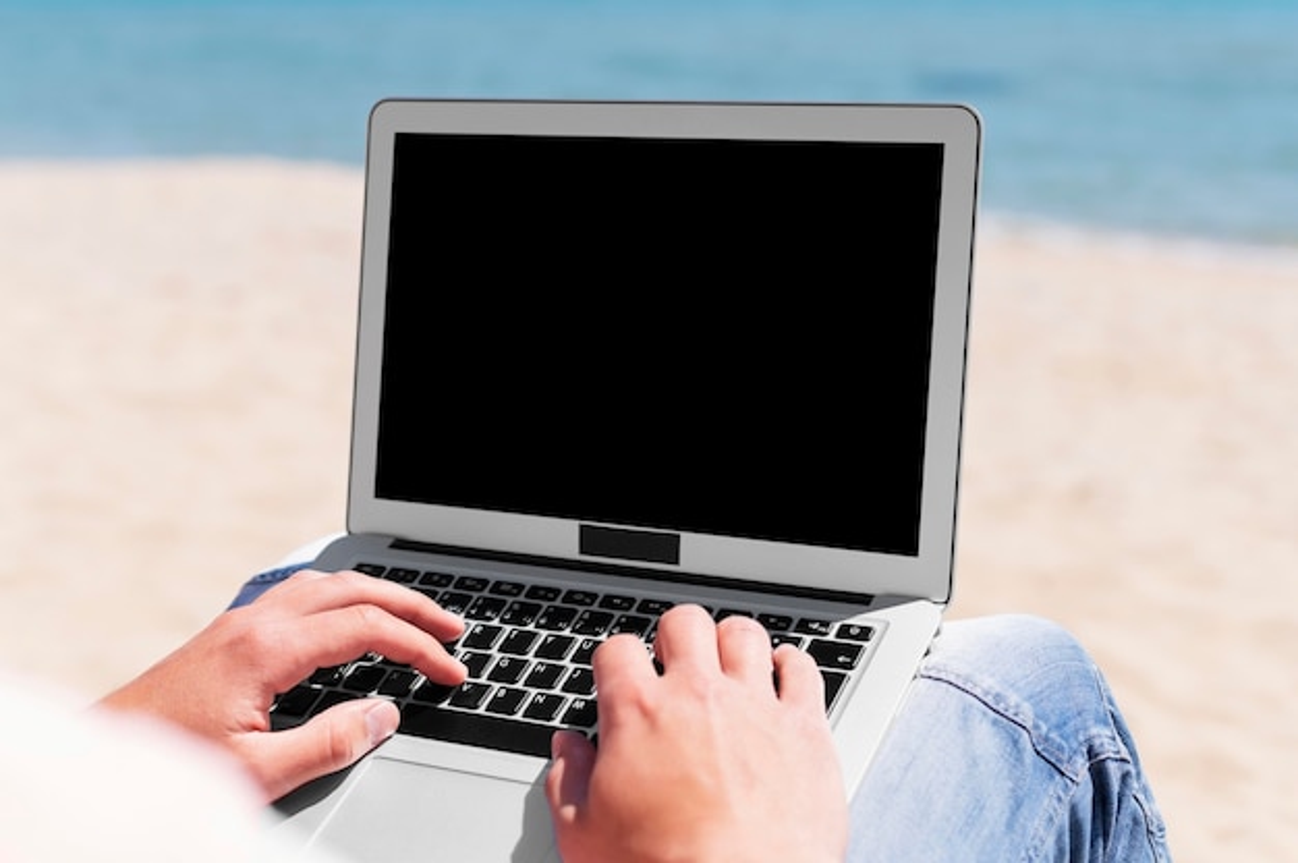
> The laptop hinge: more than 100 inches from the lens or not?
1: Yes
2: No
2
> What's the distance to the keyboard from the camera position?
1: 78 inches
2: 43 inches
2
> So how far away from us is the screen bezel in this picture?
1: 47 inches
2: 12 inches
3: 23 inches
1
> Need depth of point (492,245) from the camera.
1: 48 inches
2: 104 inches
3: 22 inches
4: 10 inches
1
> Please tell me the depth of the laptop lid as seen from the camera.
1: 47 inches
2: 79 inches
3: 17 inches
4: 28 inches
1
> How far is point (554,262) from me, looking through this camera?
1: 93 inches
2: 181 inches
3: 48 inches
4: 353 inches
3
> If I'm looking through this camera, how far away is point (658,386)?
1: 47 inches
2: 33 inches
1
> Need depth of point (762,519) from the camera.
1: 88 inches
2: 46 inches
3: 24 inches
2
